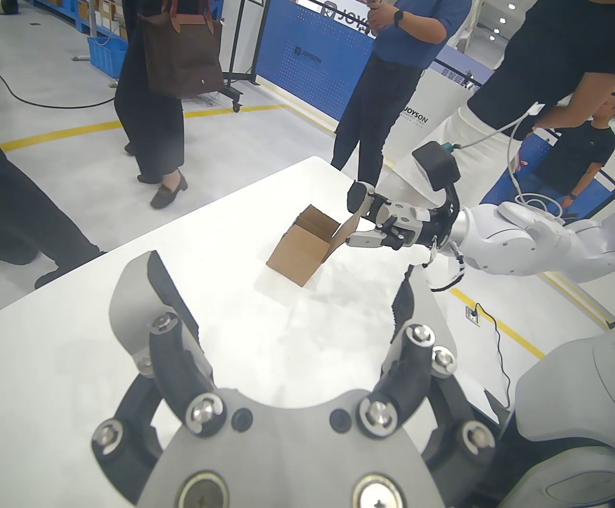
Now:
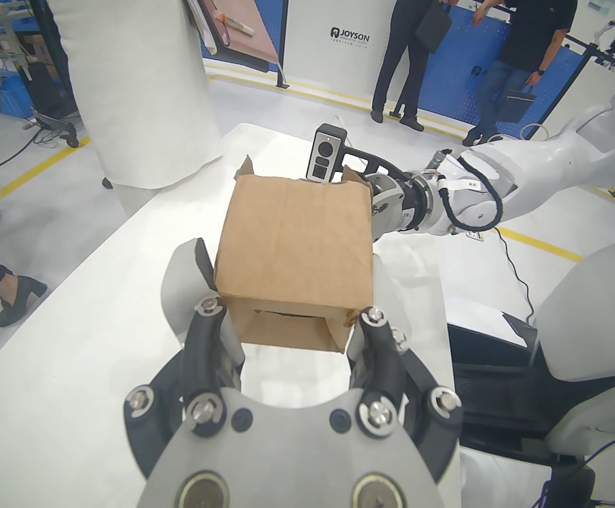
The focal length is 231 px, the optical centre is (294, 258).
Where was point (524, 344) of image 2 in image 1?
[497, 421]
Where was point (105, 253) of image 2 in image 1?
[204, 216]
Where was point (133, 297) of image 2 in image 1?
[221, 255]
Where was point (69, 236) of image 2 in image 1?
[121, 192]
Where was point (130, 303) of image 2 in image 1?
[219, 259]
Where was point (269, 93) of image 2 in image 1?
[326, 136]
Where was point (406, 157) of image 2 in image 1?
hidden
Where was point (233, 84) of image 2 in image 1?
[297, 118]
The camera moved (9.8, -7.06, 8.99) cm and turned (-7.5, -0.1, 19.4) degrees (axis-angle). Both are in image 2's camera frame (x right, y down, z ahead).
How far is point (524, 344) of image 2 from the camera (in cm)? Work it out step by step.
In image 1: (497, 421)
Lens distortion: too large to triangulate
Depth ≈ 64.1 cm
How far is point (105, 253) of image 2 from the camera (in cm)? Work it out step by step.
In image 1: (204, 216)
Lens distortion: too large to triangulate
Depth ≈ 36.0 cm
